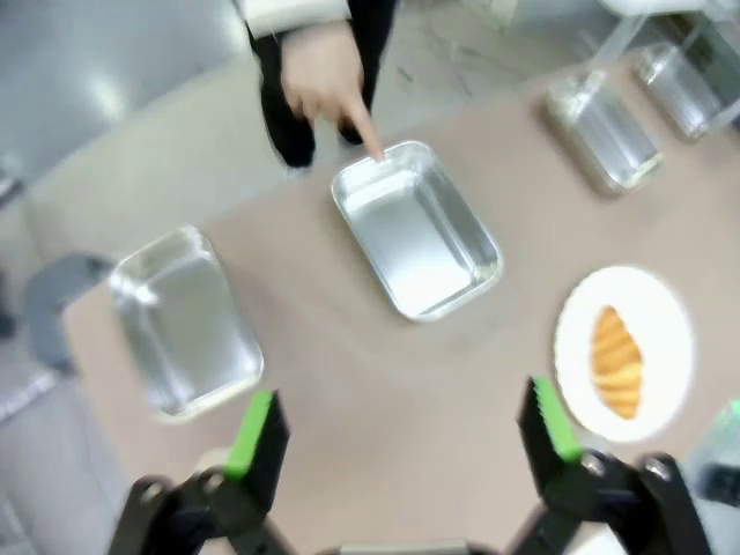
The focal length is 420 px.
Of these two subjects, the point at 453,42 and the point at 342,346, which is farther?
the point at 453,42

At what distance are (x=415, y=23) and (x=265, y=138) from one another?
3.015 ft

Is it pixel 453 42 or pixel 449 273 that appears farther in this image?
pixel 453 42

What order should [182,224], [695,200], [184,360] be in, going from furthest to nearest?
[182,224]
[695,200]
[184,360]

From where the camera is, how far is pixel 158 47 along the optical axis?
5.306 ft

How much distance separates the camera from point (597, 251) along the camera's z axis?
0.50 m

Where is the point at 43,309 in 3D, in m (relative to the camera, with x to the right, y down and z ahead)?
(-0.905, 0.071, 0.912)

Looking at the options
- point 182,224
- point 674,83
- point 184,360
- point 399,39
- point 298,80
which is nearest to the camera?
point 298,80

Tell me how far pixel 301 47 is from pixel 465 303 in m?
0.34

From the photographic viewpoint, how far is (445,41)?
66.08 inches

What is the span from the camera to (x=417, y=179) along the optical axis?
1.645ft

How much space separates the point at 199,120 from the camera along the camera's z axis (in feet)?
5.01

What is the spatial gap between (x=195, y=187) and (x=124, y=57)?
94.8cm

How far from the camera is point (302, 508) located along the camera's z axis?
41.0cm

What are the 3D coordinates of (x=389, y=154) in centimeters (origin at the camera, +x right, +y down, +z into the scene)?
(2.1, -14.6, 45.9)

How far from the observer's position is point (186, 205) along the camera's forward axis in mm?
1442

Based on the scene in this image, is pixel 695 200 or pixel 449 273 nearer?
pixel 449 273

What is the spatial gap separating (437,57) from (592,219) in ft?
4.79

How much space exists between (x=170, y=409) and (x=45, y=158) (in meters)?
1.81

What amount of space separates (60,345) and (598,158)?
1.24m

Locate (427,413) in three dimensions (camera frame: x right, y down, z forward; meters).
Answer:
(0.062, 0.142, 0.441)

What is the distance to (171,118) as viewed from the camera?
1525mm

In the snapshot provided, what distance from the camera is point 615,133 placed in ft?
1.79
